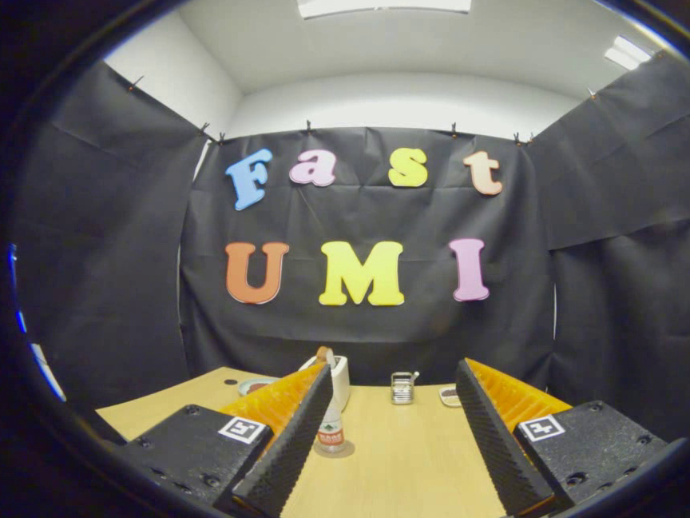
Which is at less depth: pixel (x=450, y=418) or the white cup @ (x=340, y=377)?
Pixel (x=450, y=418).

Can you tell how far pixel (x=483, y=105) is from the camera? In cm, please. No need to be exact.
~130 cm.

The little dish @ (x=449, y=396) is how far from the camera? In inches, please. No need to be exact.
~25 in.

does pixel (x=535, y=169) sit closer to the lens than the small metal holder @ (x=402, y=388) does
No.

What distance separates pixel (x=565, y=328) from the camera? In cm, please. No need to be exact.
~79 cm.

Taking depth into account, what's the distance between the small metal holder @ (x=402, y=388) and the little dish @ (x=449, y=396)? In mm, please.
~155 mm.

